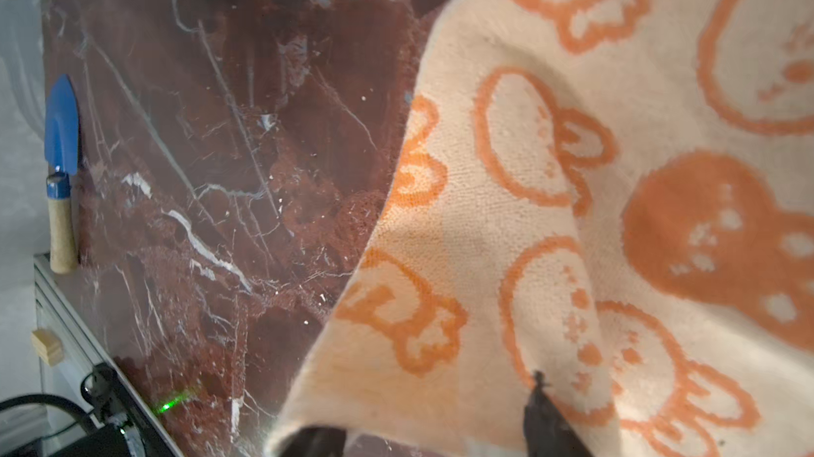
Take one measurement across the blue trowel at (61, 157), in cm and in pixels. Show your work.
Physical size ≈ 20.7 cm
Edge pixels: (61, 76), (61, 273)
Size in the image = 273 − 76 = 197 px
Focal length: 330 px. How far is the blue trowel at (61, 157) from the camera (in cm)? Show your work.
Depth = focal length × physical size ÷ size in the image = 330 × 20.7 ÷ 197 = 34.7 cm
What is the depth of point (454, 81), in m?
0.115
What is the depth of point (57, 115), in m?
0.350
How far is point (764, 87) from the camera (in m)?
0.100
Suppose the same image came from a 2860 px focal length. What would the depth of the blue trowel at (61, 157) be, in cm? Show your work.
Depth = focal length × physical size ÷ size in the image = 2860 × 20.7 ÷ 197 = 300.5 cm
